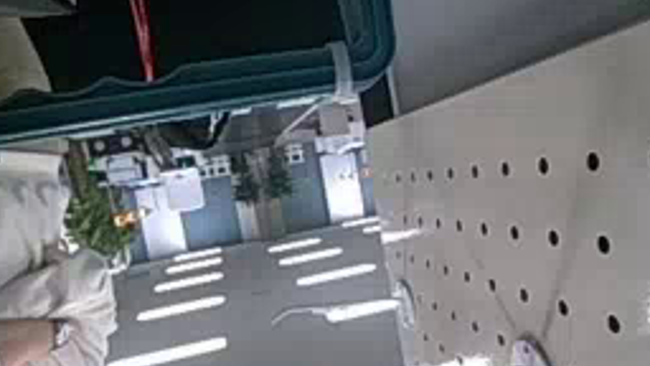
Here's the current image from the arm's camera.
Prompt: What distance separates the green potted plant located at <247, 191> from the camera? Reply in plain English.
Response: Roughly 6.453 m from the viewpoint.

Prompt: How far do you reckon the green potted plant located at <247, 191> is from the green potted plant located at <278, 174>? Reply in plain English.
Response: The distance is about 0.412 m.

